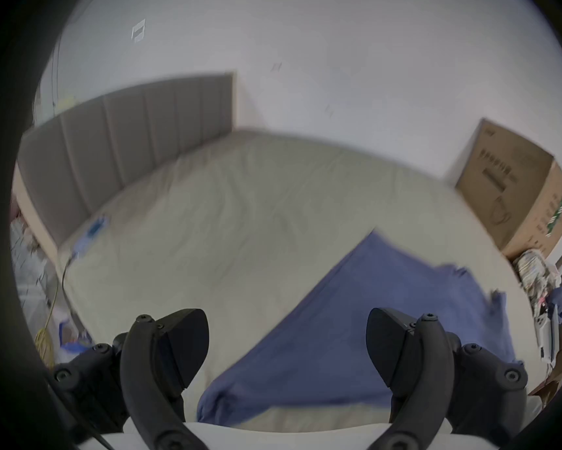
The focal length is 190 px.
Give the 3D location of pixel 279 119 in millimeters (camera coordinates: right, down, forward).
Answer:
(-15, -640, 1008)

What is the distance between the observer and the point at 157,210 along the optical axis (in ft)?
1.436

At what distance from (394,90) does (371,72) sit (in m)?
0.151

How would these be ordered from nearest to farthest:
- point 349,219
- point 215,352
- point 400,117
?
point 215,352, point 349,219, point 400,117

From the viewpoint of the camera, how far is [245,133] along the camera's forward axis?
3.260ft

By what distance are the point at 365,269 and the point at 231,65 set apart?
1278 millimetres

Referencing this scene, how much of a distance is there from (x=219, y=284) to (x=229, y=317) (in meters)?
0.065

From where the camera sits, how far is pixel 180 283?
0.295 metres

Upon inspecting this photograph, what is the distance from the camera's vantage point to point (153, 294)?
0.883 ft

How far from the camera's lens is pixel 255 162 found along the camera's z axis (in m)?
0.663

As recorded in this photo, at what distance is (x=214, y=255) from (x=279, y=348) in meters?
0.210

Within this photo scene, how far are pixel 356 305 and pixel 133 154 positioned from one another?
814 millimetres

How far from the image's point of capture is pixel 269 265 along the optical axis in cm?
34.3

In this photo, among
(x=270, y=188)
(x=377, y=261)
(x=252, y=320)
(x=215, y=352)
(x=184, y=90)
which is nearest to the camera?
(x=215, y=352)

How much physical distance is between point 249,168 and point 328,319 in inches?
20.95

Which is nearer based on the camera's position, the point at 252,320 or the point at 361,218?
the point at 252,320

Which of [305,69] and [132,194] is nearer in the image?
[132,194]

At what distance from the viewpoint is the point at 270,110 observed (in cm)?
98.6

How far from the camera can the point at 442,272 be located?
33.4cm

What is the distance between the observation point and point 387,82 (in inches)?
26.21

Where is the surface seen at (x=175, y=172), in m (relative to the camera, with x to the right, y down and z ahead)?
(-0.390, -0.193, 0.595)

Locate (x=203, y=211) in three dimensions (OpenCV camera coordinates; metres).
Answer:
(-0.197, -0.034, 0.443)

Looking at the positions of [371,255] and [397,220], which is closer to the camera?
[371,255]
